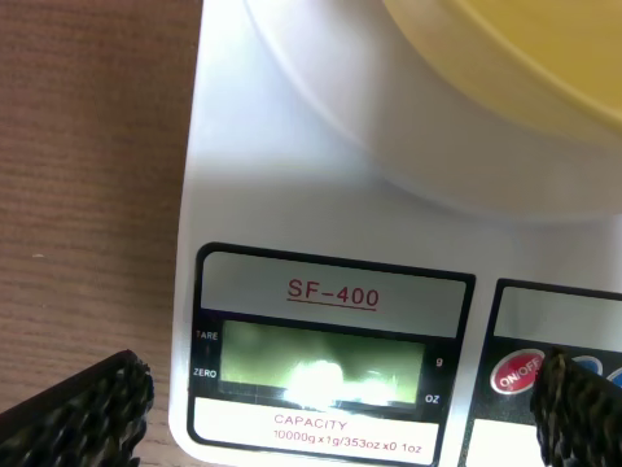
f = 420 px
* **the spot at pixel (262,437) depth:** 11.2 centimetres
* **camera range to the spot at pixel (385,347):** 10.5 centimetres
* **the spot at pixel (612,328) camera range:** 10.0 centimetres
* **the spot at pixel (551,241) camera depth:** 9.8 centimetres
* **depth at the spot at pixel (384,114):** 9.0 centimetres
